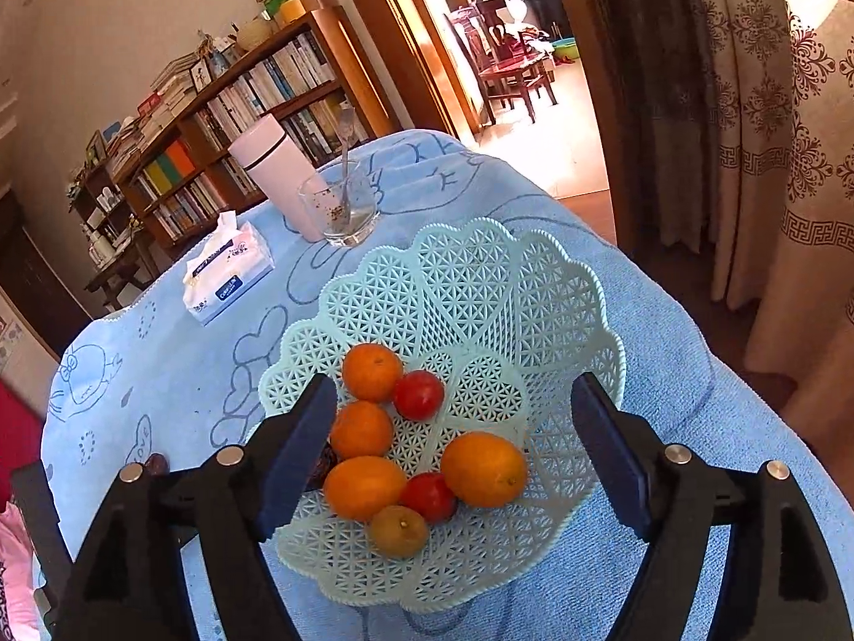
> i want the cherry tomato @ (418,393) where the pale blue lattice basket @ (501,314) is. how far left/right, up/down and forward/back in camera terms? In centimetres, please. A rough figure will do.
right by 5, then up by 4, then forward by 2
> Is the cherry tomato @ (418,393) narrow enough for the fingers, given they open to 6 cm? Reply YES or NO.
YES
